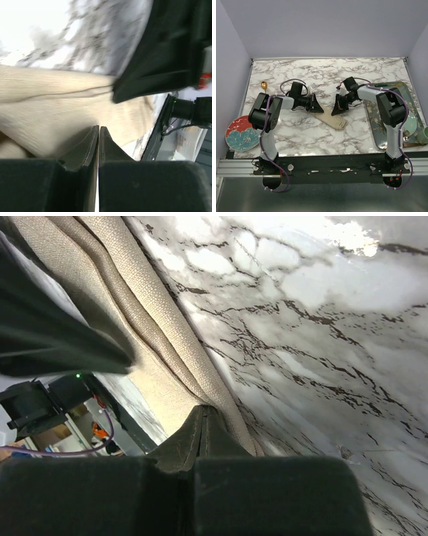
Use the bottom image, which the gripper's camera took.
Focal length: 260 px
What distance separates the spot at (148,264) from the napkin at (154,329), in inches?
My estimate is 1.2 in.
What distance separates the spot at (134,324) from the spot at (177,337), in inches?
My estimate is 1.1 in.
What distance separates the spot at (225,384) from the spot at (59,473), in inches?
My estimate is 4.2 in.
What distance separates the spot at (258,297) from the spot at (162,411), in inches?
My estimate is 5.1 in.
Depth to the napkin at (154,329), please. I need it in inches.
Maybe 5.2 in.
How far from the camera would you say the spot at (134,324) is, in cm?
Depth: 13.5 cm.
